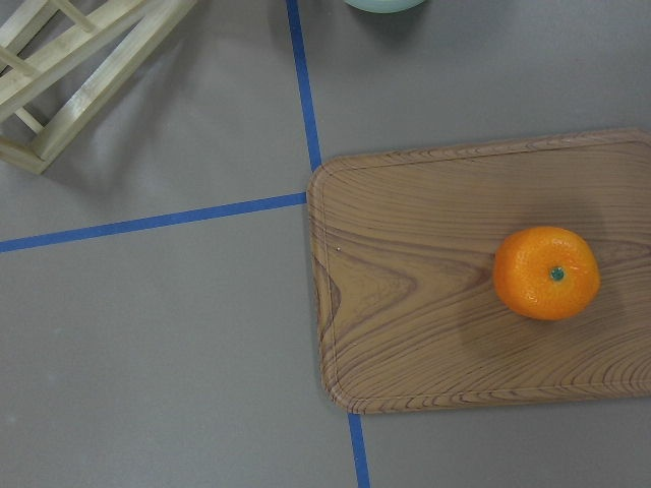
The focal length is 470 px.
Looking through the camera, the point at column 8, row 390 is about 16.4 inches away.
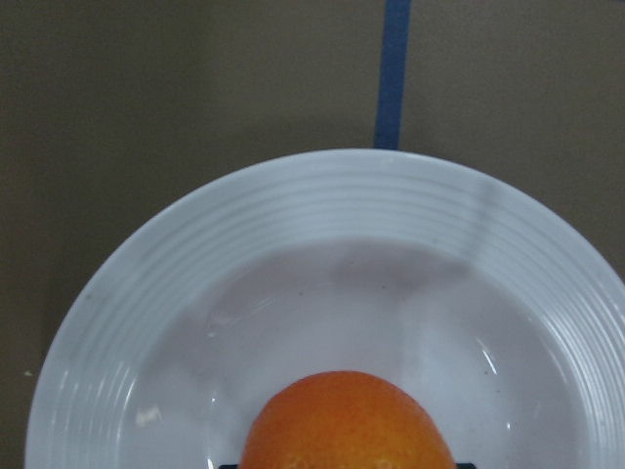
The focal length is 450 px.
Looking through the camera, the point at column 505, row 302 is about 6.2 inches away.
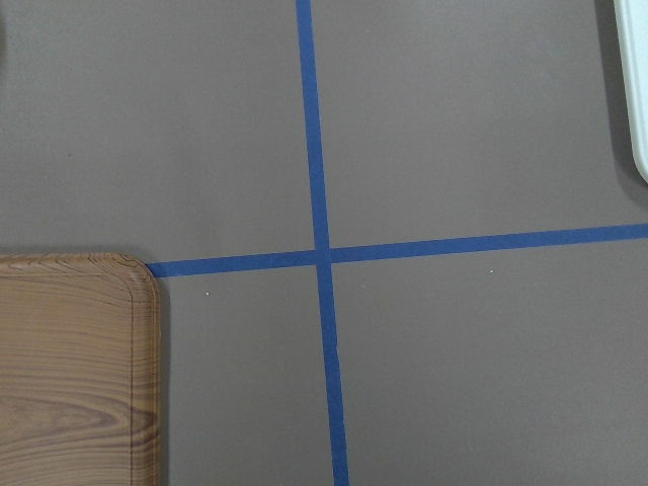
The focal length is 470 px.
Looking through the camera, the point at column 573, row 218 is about 12.7 inches away.
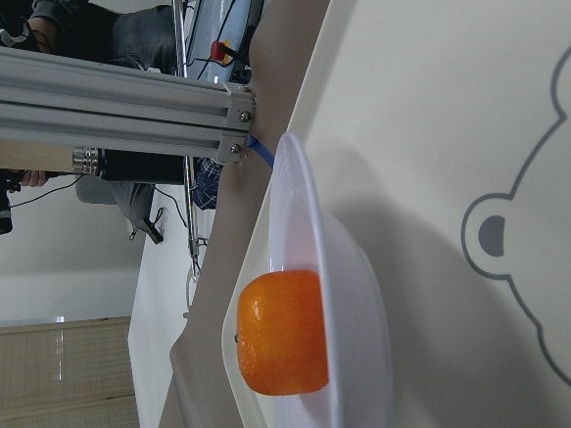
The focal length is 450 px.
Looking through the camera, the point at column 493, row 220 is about 7.4 inches away.
